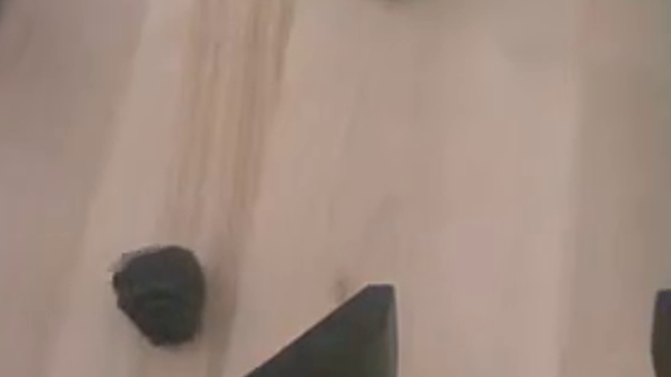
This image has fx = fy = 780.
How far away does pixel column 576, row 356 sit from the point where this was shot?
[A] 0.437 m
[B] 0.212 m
[B] 0.212 m
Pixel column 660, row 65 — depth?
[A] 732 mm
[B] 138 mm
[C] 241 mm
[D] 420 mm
[C] 241 mm
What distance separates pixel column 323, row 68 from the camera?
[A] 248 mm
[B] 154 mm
[A] 248 mm
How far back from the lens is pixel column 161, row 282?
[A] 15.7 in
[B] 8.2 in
[B] 8.2 in
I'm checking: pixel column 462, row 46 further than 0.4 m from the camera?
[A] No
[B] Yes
[A] No
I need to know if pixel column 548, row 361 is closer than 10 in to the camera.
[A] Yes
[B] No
[A] Yes
